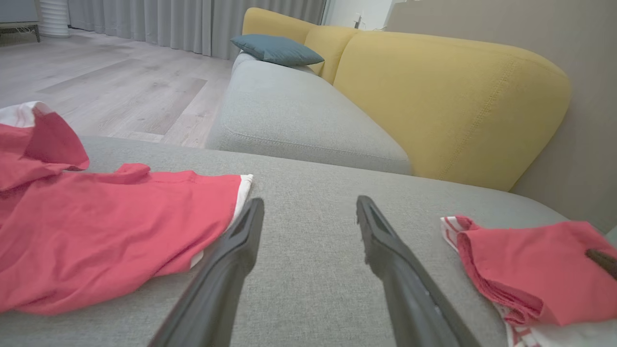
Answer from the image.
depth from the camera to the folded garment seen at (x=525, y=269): 23.3 centimeters.
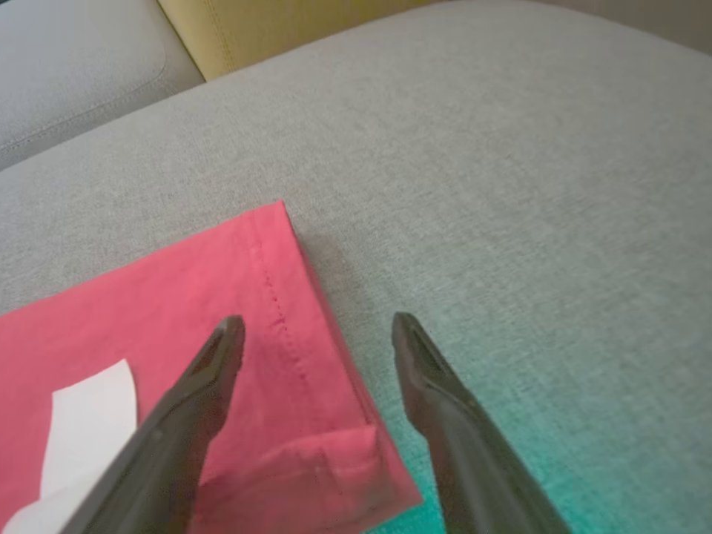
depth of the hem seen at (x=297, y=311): 10.8 centimeters.
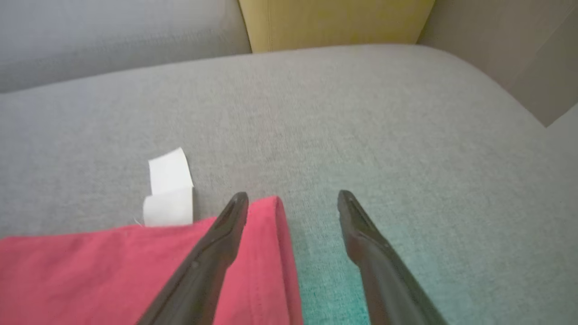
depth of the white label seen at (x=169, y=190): 14.4 centimeters.
